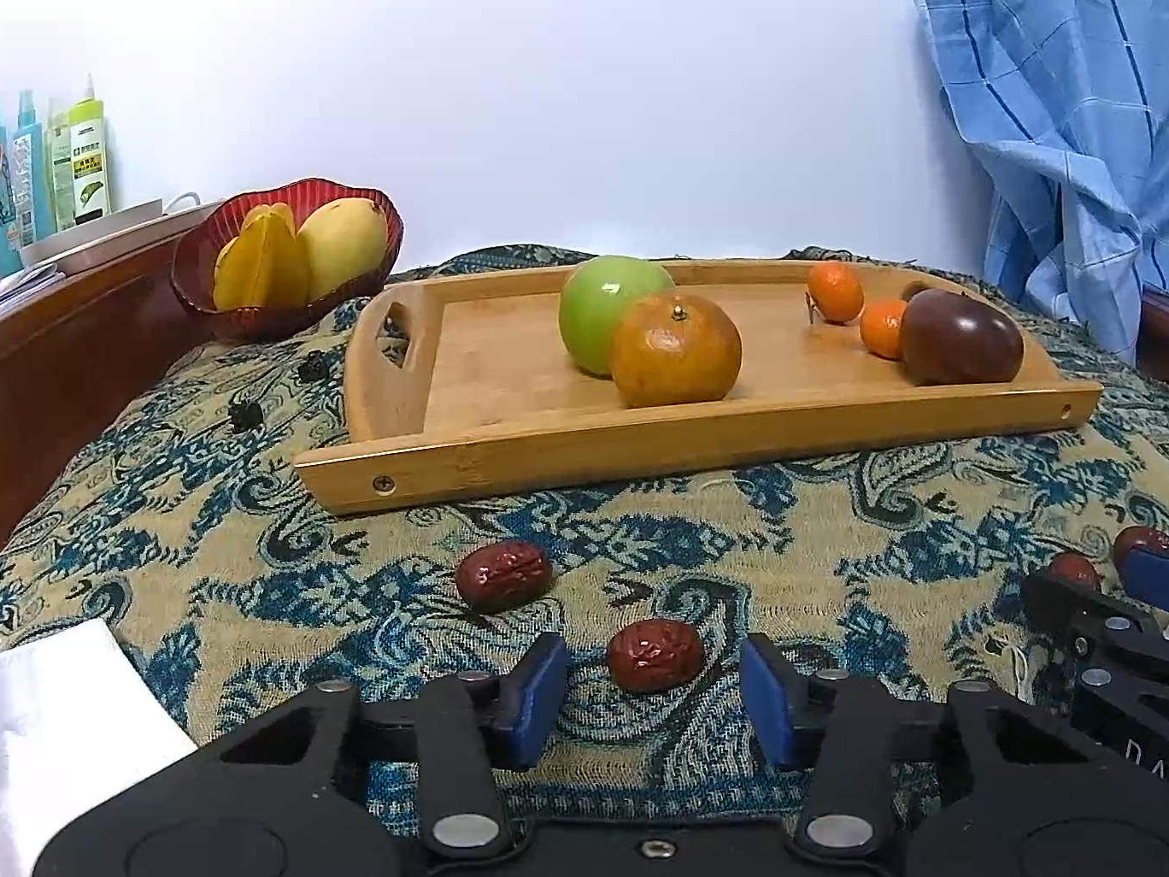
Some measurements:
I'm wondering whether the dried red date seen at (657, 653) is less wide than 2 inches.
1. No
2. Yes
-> 2
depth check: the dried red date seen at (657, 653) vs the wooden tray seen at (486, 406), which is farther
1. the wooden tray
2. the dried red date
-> 1
